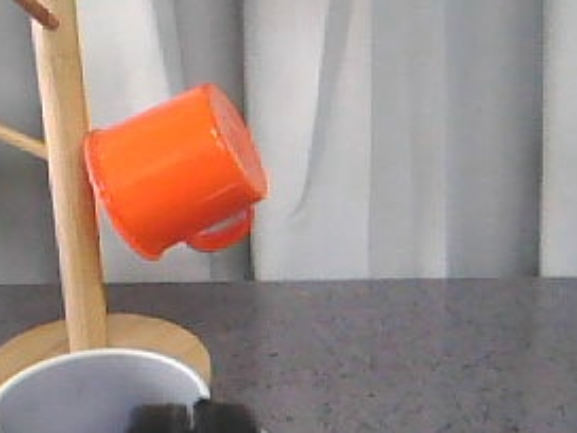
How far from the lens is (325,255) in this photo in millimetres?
687

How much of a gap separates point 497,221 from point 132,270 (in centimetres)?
24.6

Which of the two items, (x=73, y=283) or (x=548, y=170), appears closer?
(x=73, y=283)

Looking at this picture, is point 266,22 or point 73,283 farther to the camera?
point 266,22

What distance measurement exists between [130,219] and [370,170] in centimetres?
19.7

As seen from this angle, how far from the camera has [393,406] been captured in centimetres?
55.1

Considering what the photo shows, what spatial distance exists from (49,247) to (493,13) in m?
0.340

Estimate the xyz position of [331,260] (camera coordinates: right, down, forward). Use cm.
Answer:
(2.8, 2.8, 68.8)

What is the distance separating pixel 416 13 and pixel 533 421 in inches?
9.50

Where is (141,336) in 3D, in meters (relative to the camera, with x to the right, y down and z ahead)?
(-0.086, 0.070, 0.606)

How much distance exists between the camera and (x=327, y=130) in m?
0.649

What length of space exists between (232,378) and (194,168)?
0.448 ft

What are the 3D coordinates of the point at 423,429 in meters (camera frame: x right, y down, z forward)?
(0.067, 0.106, 0.530)

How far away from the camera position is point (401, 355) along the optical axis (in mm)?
600

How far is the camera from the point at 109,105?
665 mm

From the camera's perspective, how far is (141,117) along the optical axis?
518 mm

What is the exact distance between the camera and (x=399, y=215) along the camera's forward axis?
676 millimetres

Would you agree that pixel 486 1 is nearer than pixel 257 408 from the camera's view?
No

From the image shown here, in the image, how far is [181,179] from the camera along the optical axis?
50.5cm

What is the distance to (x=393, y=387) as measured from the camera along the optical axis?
0.568 metres

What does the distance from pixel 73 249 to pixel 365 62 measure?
0.691 feet
